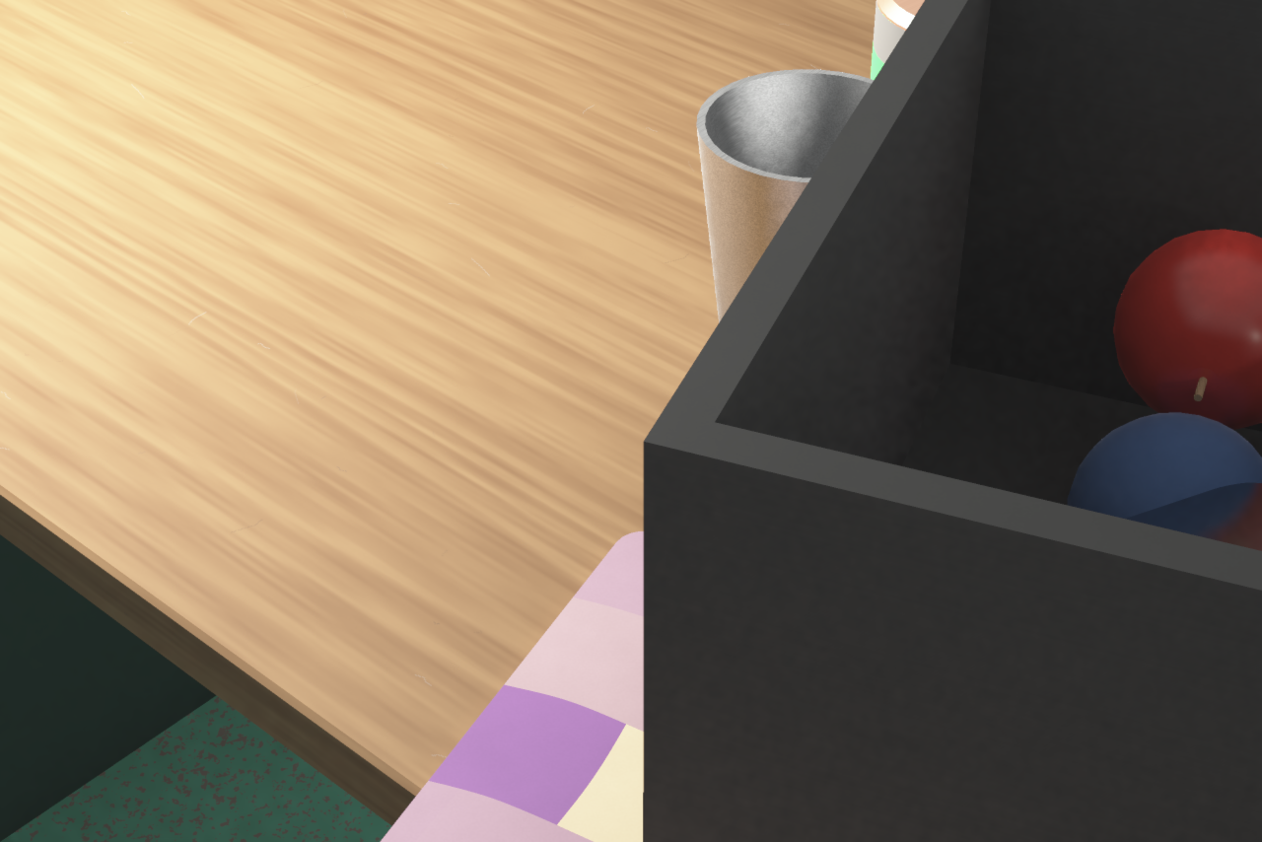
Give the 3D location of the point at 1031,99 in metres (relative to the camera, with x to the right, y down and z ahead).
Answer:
(0.137, -0.110, 0.698)

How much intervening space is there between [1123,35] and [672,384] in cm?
21.1

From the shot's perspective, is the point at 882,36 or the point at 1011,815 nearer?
the point at 1011,815

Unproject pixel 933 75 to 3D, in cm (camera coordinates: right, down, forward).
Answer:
(9.2, -10.5, 61.9)

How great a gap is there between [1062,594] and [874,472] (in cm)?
4.9

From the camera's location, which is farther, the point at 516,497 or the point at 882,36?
the point at 882,36

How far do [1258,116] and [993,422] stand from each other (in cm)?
14.5

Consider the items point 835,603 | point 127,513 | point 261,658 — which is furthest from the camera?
point 127,513

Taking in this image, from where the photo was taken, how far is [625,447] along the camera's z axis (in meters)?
0.743

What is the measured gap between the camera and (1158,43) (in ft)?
2.197

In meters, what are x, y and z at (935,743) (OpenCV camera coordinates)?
(0.072, 0.077, 0.485)

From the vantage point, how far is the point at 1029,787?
1.579ft

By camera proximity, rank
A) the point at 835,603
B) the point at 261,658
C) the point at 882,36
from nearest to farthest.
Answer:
the point at 835,603
the point at 261,658
the point at 882,36

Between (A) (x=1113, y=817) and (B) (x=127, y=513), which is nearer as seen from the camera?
(A) (x=1113, y=817)

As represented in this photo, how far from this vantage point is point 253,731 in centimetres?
146.5

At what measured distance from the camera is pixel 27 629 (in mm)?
1321

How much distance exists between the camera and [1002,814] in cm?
49.0

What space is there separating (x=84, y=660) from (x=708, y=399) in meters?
0.990

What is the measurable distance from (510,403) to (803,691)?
11.63 inches

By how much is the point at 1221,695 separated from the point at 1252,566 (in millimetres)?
32

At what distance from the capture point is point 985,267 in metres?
0.744

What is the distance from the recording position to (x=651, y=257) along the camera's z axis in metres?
0.844

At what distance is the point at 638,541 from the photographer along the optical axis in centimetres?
69.7
